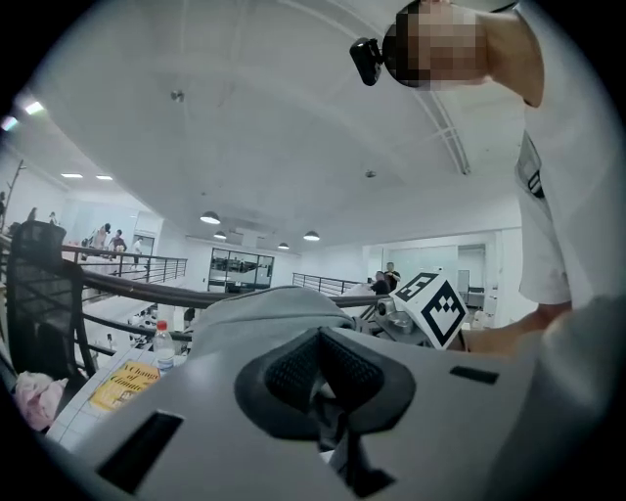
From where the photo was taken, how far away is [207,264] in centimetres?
601.9

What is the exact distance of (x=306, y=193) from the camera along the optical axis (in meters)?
4.267

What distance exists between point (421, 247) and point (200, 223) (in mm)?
8521

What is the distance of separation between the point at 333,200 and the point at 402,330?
4734mm

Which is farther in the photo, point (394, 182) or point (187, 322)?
point (187, 322)

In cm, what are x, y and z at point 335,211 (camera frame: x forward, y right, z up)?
(519.1, 76.6, 141.0)

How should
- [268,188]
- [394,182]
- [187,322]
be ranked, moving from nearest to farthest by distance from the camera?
[394,182] → [268,188] → [187,322]

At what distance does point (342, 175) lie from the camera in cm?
339.0

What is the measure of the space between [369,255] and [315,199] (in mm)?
2551

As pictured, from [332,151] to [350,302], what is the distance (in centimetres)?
291.4

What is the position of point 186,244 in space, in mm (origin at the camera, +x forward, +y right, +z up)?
(5395, -5764, 301)

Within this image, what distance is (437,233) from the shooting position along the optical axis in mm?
2649

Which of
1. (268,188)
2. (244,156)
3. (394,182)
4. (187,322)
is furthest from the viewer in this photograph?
(187,322)

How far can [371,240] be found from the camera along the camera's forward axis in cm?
401.6

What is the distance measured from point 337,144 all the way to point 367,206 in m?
2.177

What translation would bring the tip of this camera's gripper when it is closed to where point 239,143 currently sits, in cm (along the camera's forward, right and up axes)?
(233.8, -156.5, 227.3)

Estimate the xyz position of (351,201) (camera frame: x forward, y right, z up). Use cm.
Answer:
(447.7, 117.1, 158.4)

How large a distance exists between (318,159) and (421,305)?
3496mm

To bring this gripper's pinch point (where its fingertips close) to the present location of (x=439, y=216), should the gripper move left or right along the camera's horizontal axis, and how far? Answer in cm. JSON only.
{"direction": "right", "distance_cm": 272.7}

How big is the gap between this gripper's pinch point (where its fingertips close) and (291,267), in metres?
7.040

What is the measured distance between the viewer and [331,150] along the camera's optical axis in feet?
8.650

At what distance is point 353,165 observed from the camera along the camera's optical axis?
2994 mm

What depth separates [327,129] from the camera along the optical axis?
2.147 m

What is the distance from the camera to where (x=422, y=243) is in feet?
13.755

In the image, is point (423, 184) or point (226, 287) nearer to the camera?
point (423, 184)

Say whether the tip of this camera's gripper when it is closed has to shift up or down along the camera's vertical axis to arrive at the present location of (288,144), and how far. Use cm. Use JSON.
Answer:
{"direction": "up", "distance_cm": 220.4}

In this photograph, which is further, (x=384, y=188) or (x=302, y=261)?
(x=302, y=261)
